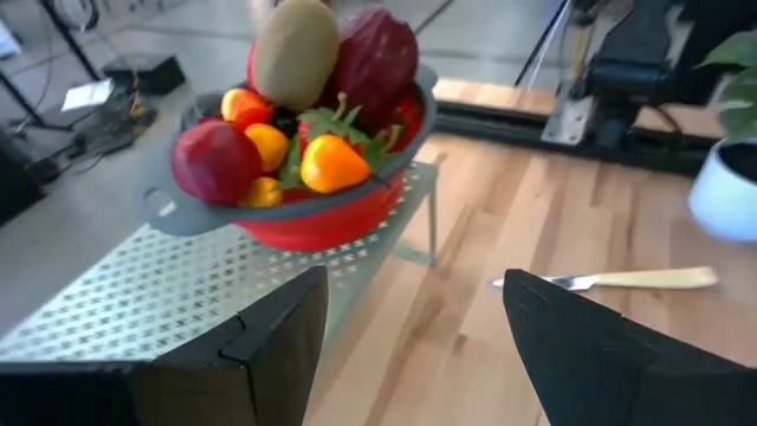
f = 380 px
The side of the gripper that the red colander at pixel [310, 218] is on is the left.
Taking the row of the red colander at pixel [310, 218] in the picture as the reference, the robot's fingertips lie below it.
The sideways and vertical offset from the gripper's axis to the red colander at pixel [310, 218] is 5.4 cm to the left and 2.5 cm down.
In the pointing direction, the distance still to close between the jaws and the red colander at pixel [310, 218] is 12.2 cm.
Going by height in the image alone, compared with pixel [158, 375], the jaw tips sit higher.
